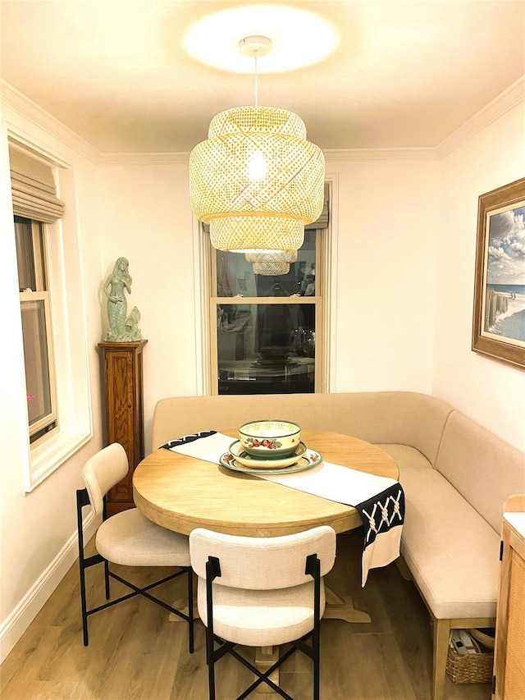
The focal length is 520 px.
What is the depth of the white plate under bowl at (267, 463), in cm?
233.6
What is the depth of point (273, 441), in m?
2.363
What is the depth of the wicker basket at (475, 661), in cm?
205.1
